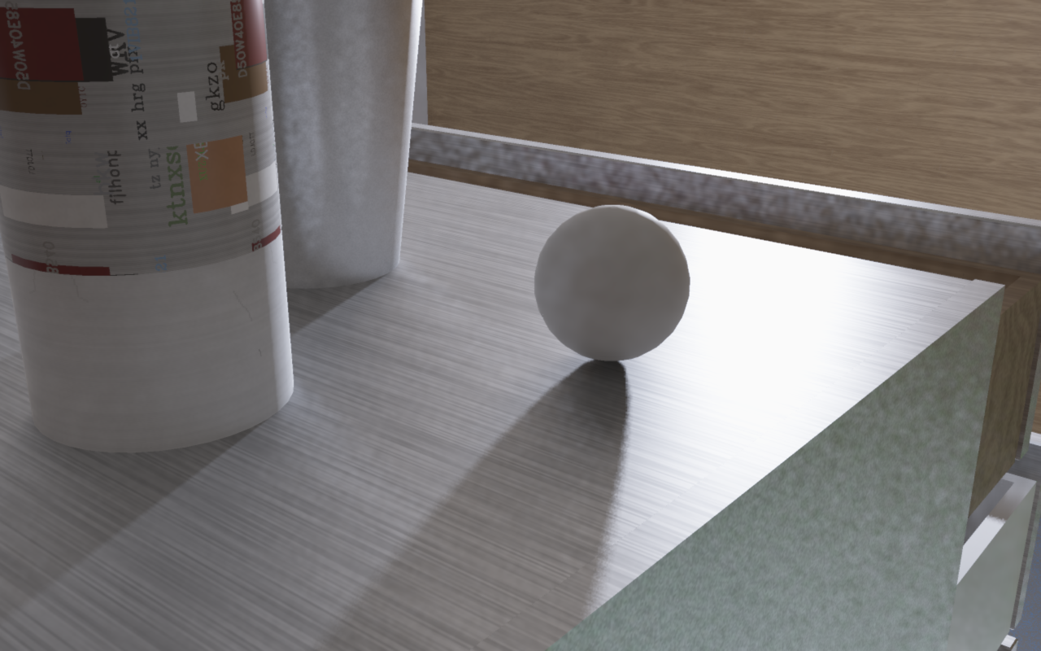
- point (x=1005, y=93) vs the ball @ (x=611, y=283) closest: the ball @ (x=611, y=283)
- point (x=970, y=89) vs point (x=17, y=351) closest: point (x=17, y=351)
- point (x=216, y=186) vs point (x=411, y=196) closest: point (x=216, y=186)
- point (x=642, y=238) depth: 26.7 centimeters
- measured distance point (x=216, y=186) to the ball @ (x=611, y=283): 9.3 centimeters
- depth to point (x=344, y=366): 28.3 centimeters
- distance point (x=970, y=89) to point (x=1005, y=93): 9.2 centimeters
